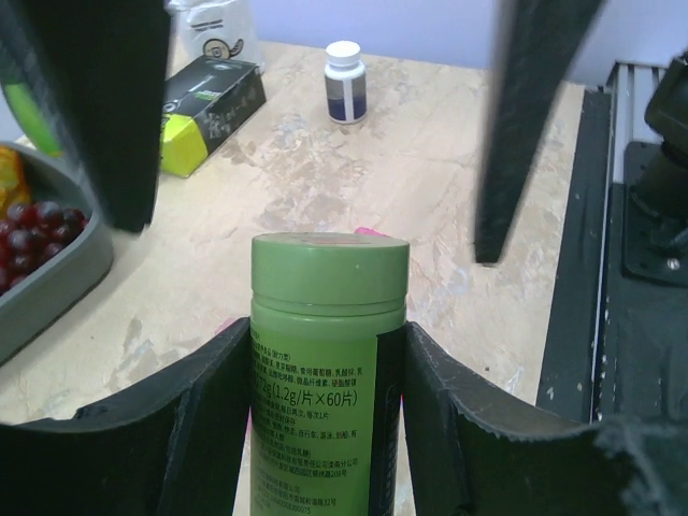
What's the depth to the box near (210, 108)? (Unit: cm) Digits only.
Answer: 49.3
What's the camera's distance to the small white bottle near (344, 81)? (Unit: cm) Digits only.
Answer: 49.5
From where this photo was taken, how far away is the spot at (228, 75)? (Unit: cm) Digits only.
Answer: 53.8
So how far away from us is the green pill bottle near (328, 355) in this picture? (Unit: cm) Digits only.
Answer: 11.3
